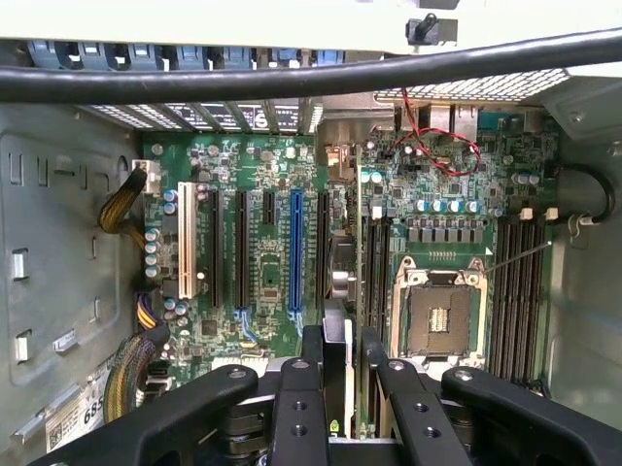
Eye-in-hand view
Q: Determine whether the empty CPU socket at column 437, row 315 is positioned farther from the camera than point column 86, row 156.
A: Yes
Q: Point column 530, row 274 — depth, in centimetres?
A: ~30.4 centimetres
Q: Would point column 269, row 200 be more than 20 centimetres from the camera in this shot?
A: Yes
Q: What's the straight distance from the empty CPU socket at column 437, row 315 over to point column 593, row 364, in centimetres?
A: ~10.7 centimetres
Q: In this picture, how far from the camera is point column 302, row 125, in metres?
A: ~0.256 metres
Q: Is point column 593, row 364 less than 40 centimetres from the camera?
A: Yes
